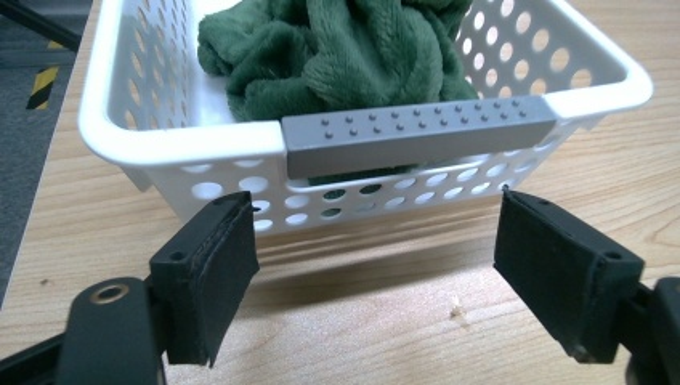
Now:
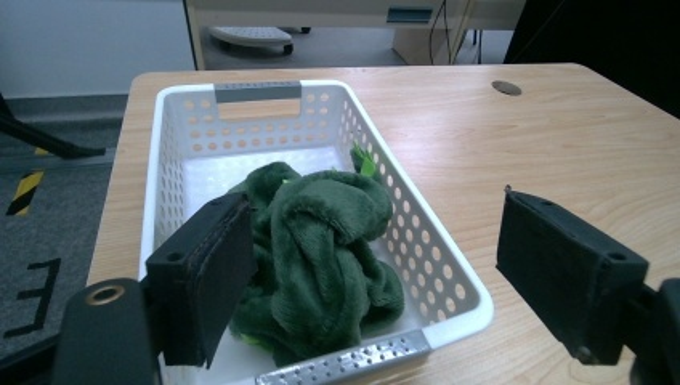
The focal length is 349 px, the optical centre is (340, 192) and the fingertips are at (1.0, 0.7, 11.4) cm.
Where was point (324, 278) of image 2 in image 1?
[386, 25]
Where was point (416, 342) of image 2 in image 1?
[535, 108]
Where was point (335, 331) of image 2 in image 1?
[403, 99]
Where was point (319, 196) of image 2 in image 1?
out of view
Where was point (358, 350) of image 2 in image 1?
[445, 106]
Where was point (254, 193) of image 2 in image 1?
out of view
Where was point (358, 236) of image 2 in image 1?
[427, 2]
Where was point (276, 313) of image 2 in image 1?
[312, 75]
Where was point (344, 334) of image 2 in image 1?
[416, 100]
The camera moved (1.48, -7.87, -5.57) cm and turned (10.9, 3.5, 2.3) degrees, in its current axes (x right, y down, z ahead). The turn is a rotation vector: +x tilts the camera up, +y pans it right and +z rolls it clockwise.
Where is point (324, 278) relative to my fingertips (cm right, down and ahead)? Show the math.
Same point in image 1: (386, 25)
Lens distortion: small
With the camera's turn undone = (386, 25) rotated by (-10.9, -3.5, -2.3) degrees = (357, 100)
Disparity in y = 100 − 278 = -178 px
Pixels from centre = 100 − 192 = -92 px
Depth = (focal length × move down − pixels from centre × move ahead) / disparity = (349 × (-7.87) − (-92) × (-5.57)) / (-178) = (-2746.63 − 512.44) / (-178) = -3259.07 / (-178) = 18.3 cm
Right of the camera = (x − centre x) × depth / focal length = (324 − 340) × 18.3 / 349 = -0.8 cm
Down from the camera = (y − centre y) × depth / focal length = (278 − 192) × 18.3 / 349 = 4.5 cm
Offset = (right, down, depth) − fingertips = (-0.8, 4.5, 18.3) − (1.0, 0.7, 11.4) = (-1.8, 3.8, 6.9) cm
Between the fingers? no
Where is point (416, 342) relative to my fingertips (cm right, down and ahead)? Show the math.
Same point in image 1: (535, 108)
Lens distortion: small
With the camera's turn undone = (535, 108) rotated by (-10.9, -3.5, -2.3) degrees = (501, 171)
Disparity in y = 171 − 342 = -171 px
Pixels from centre = 171 − 192 = -21 px
Depth = (focal length × move down − pixels from centre × move ahead) / disparity = (349 × (-7.87) − (-21) × (-5.57)) / (-171) = (-2746.63 − 116.97) / (-171) = -2863.6 / (-171) = 16.7 cm
Right of the camera = (x − centre x) × depth / focal length = (416 − 340) × 16.7 / 349 = 3.6 cm
Down from the camera = (y − centre y) × depth / focal length = (342 − 192) × 16.7 / 349 = 7.2 cm
Offset = (right, down, depth) − fingertips = (3.6, 7.2, 16.7) − (1.0, 0.7, 11.4) = (2.6, 6.5, 5.3) cm
Between the fingers? no
